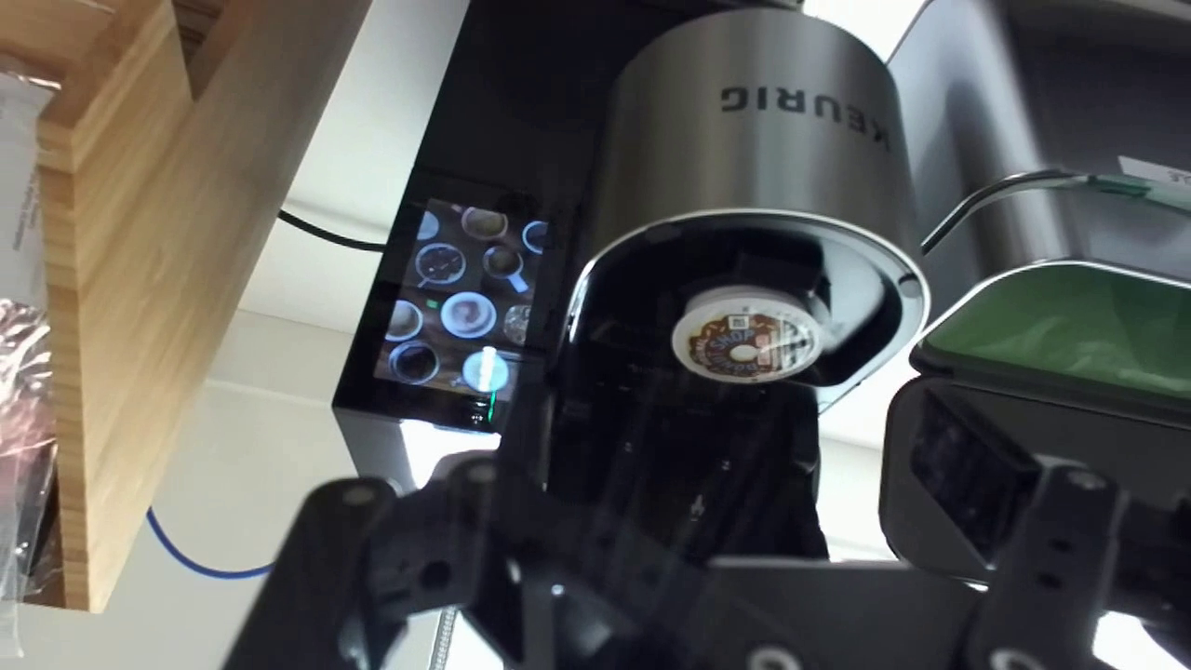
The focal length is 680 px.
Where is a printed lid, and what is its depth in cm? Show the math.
Location: (747, 335)
Opposite edges: (675, 325), (823, 346)
Size in pixels = sqrt((823 - 675)^2 + (346 - 325)^2) = 149 px
True size ≈ 5.0 cm
Distance = focal length * true size / size in pixels = 680 * 5.0 / 149 = 22.8 cm
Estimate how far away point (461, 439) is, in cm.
27.8
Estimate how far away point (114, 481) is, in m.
0.232
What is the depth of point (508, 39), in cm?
36.9
